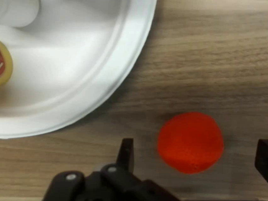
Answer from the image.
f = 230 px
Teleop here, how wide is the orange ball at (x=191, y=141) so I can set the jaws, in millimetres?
43

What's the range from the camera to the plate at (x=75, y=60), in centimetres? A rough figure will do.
17

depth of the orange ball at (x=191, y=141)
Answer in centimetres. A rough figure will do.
14

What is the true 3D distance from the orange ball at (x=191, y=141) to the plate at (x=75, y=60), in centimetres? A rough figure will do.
10

